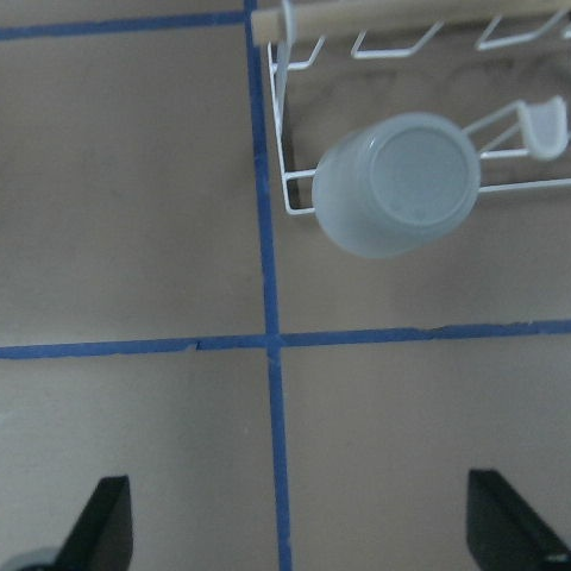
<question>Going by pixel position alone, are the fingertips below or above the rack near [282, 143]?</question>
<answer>In the 2D image, the fingertips are below the rack near [282, 143].</answer>
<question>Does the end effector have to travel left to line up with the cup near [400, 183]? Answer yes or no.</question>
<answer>No.</answer>
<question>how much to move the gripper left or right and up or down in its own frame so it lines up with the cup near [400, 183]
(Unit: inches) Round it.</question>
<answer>Go 2 inches right and 4 inches up.</answer>
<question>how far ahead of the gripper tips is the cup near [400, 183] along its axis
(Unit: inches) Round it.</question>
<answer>Around 4 inches to go.</answer>
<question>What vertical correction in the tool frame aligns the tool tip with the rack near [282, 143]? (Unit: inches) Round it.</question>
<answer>It's 5 inches up.</answer>
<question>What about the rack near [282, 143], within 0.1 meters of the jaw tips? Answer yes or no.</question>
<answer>No.</answer>
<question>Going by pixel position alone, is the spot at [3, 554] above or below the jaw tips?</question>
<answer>In the frame, the spot at [3, 554] is below the jaw tips.</answer>
